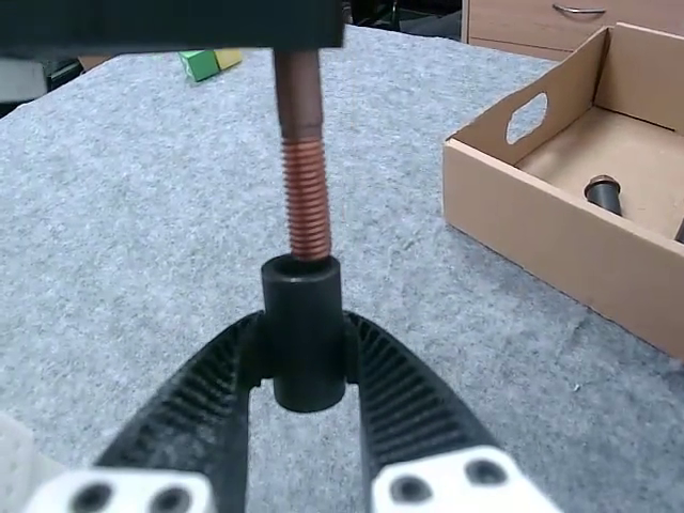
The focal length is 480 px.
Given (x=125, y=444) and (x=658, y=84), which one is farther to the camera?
(x=658, y=84)

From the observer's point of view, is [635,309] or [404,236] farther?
[404,236]

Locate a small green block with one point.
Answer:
(208, 64)

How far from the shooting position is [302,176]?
0.108 metres

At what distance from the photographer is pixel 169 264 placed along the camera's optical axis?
0.333 meters

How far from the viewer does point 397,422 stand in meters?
0.091

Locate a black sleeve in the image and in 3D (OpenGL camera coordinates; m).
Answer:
(301, 322), at (-0.008, -0.017, -0.116)

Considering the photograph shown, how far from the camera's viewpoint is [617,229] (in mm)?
210

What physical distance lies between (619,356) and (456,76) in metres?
0.294

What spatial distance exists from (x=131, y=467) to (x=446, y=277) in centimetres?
23.0

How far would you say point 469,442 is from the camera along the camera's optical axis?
0.277 feet

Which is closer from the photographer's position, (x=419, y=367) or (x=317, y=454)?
(x=419, y=367)

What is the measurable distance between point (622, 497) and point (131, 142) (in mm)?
452

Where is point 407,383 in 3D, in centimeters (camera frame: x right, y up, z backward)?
(1.5, -2.8, -10.2)

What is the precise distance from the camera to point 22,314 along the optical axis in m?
0.328

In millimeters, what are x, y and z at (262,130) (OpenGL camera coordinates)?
(-65, 106, -432)

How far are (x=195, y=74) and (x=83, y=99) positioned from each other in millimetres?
138

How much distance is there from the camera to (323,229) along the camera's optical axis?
0.114 m

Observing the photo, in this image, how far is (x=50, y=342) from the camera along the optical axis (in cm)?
30.5
